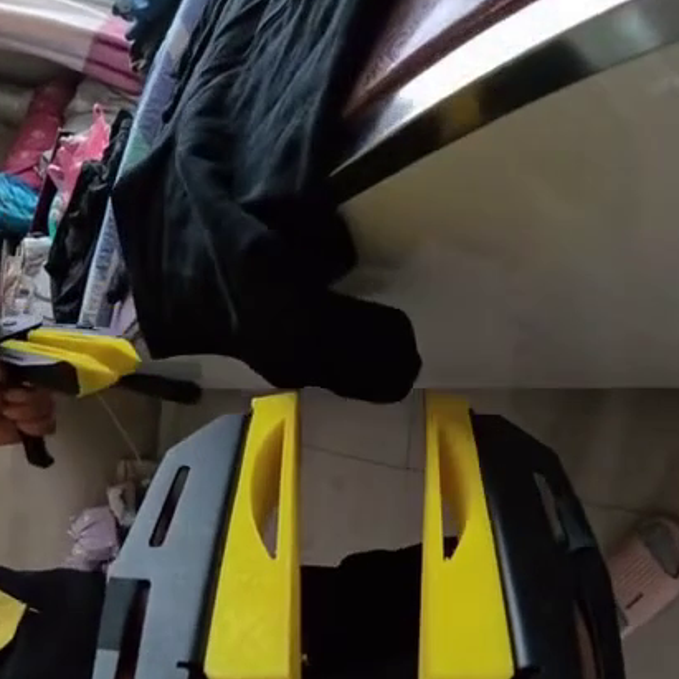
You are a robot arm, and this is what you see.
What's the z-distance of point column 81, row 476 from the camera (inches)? Estimated at 90.7 in.
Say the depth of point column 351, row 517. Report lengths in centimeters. Somewhere near 110.9 cm.
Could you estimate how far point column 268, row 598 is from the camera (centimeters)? About 6.5 cm from the camera.
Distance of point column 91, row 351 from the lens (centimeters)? It's 26.5 cm away.
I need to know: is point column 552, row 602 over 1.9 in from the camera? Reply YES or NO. YES
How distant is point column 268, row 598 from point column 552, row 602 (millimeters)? Approximately 46 mm.
